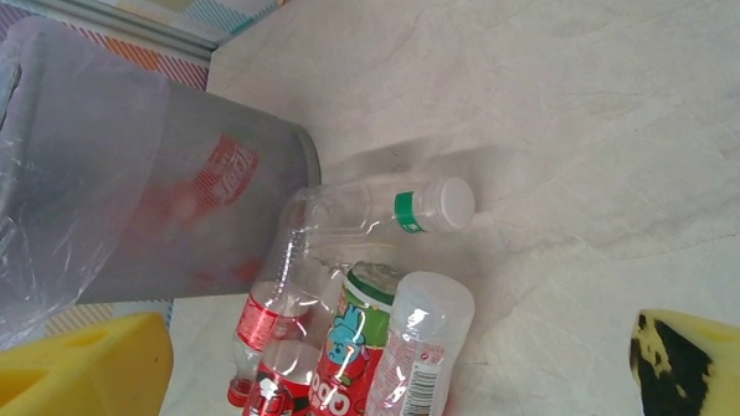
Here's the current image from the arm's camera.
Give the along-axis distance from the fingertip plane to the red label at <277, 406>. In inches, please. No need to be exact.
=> 8 inches.
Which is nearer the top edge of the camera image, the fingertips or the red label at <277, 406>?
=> The fingertips.
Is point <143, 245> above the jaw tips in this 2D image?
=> Yes.
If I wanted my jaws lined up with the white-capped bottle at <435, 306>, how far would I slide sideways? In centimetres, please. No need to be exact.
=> 3 centimetres right.
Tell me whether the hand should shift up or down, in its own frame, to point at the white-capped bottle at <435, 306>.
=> Down.
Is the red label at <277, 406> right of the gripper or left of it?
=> Left.
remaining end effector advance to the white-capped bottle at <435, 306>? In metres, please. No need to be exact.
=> 0.18 metres.
